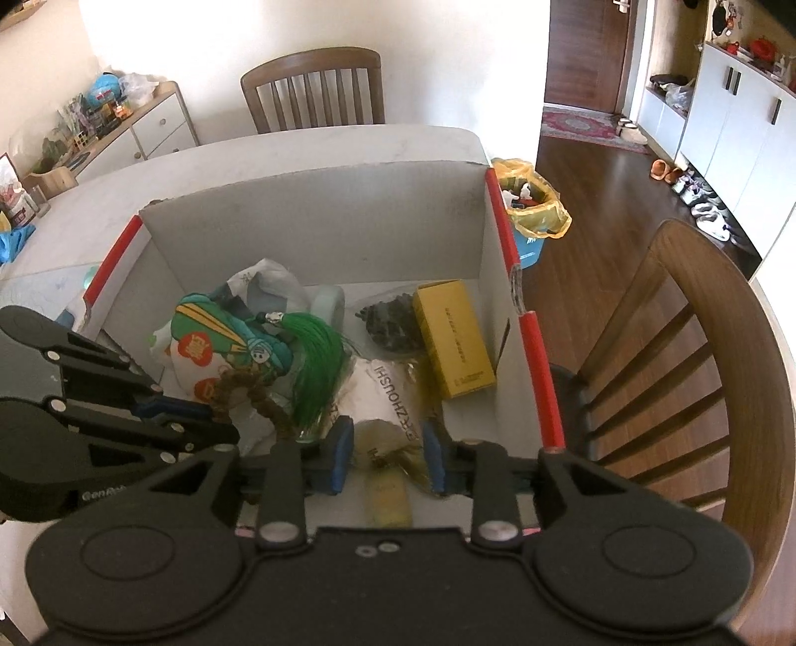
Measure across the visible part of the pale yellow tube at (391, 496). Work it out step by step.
Real span ≈ 2.5 cm
Edge pixels: (365, 498), (409, 496)
Apparent span = √((409 - 365)² + (498 - 496)²) = 44 px
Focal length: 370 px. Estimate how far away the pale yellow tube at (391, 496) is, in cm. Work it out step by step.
Distance = focal length × real span / apparent span = 370 × 2.5 / 44 = 21.0 cm
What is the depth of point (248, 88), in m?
0.918
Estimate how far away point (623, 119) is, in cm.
192.1
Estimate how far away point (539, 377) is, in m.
0.136
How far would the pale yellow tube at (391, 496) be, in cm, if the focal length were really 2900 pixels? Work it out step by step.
Distance = focal length × real span / apparent span = 2900 × 2.5 / 44 = 164.8 cm
